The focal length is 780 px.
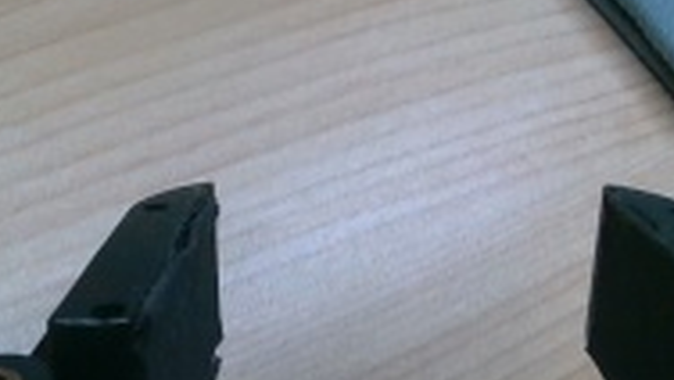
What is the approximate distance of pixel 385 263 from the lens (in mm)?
147

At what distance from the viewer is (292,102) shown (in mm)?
165

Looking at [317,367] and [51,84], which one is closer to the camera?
[317,367]

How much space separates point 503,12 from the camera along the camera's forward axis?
0.19 meters

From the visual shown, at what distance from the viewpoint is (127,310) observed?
0.233 feet

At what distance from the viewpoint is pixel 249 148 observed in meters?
0.16

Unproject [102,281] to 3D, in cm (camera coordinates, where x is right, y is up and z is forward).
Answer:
(-2.3, -0.9, 7.6)

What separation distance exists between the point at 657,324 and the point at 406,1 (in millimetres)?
121

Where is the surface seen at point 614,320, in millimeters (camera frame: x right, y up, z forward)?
(34, -16, 94)

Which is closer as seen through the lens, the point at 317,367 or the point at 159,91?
the point at 317,367

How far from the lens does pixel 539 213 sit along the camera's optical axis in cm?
16.0

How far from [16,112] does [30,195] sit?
0.064 feet

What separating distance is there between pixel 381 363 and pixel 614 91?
91mm

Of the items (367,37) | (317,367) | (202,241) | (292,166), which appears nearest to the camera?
(202,241)

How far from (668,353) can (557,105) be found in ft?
0.34

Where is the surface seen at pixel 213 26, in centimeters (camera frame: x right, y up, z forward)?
(-2.7, 3.6, 17.3)

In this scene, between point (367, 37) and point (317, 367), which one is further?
point (367, 37)

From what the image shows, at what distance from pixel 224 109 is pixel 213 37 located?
20mm

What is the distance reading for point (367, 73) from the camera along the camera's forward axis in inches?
6.79

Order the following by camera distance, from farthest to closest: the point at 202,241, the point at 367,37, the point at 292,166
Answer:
the point at 367,37 > the point at 292,166 > the point at 202,241

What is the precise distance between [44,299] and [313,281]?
0.05 m

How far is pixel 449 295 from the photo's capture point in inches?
5.73

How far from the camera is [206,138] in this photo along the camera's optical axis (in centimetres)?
15.6
